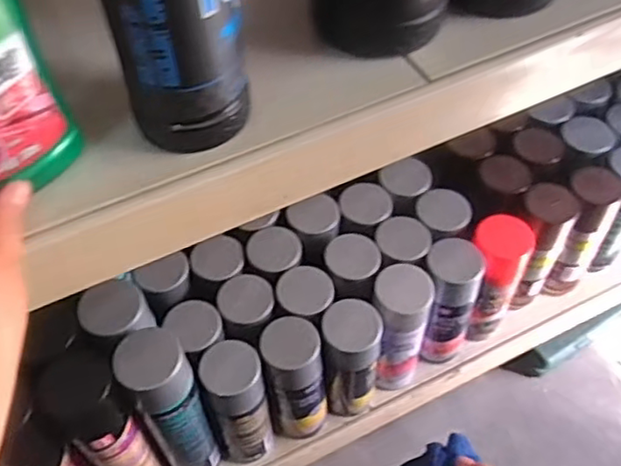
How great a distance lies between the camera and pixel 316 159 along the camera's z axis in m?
0.390

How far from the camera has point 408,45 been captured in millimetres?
400

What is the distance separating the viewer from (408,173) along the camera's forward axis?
79.5 cm

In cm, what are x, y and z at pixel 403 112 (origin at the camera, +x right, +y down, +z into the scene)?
(5.6, -7.3, 39.3)

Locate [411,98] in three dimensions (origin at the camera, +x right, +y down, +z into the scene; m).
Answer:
(0.060, -0.081, 0.388)

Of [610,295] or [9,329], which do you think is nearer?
[9,329]

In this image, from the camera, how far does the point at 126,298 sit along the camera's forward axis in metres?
0.606

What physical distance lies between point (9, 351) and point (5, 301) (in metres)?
0.023

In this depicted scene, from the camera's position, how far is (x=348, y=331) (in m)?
0.678

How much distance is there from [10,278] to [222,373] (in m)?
0.379

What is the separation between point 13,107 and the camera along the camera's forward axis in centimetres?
30.7

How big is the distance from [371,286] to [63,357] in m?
0.325

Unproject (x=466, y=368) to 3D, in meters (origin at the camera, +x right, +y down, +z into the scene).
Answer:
(0.201, 0.175, 0.840)

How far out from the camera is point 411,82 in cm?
39.6

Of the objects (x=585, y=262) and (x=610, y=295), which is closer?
(x=585, y=262)

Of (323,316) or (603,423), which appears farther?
(603,423)

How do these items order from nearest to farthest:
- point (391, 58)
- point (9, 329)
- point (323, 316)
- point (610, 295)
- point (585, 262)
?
point (9, 329)
point (391, 58)
point (323, 316)
point (585, 262)
point (610, 295)

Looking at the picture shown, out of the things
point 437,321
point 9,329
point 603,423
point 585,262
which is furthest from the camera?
point 603,423

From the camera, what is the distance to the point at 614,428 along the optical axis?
3.152ft

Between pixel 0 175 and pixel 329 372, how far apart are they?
0.463 metres

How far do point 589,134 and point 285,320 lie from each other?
0.467m

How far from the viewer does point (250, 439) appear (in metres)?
0.751

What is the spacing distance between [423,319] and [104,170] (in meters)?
0.472
